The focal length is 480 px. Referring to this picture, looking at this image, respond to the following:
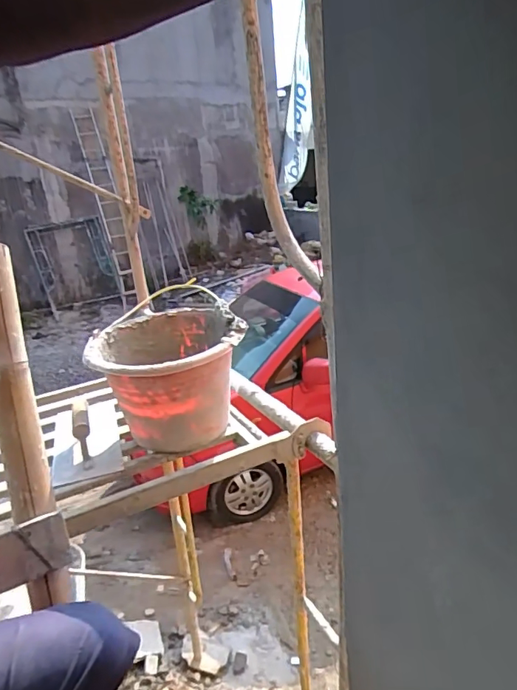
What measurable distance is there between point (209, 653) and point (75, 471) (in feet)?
6.695

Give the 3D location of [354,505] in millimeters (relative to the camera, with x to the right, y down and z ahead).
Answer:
(111, 184, 552)

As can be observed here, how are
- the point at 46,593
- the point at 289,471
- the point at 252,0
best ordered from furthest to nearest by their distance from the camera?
the point at 289,471
the point at 252,0
the point at 46,593

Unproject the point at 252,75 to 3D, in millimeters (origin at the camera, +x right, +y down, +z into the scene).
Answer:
(-10, -438, 781)

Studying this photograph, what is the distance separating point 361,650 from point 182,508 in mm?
1571

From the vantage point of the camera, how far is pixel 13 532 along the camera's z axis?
629mm

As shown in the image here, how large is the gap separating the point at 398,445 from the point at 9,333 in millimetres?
543

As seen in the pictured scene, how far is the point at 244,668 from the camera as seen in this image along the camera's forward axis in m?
2.316

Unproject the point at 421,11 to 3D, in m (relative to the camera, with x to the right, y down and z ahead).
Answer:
(0.115, -0.236, 0.340)

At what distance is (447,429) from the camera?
504mm

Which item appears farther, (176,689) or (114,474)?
(176,689)

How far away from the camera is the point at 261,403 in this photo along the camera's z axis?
1.048 metres

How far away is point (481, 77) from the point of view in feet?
1.232

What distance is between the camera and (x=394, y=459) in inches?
20.74

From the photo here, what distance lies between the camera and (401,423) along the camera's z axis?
524 mm

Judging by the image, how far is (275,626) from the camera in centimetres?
251.5

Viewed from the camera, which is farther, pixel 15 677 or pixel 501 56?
pixel 15 677

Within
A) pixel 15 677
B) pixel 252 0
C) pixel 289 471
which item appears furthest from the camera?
pixel 289 471

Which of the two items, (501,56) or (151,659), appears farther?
(151,659)

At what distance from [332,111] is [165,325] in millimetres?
629

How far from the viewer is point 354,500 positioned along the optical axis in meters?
0.550

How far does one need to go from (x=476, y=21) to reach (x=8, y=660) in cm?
72.7

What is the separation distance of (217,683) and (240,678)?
10.9 centimetres
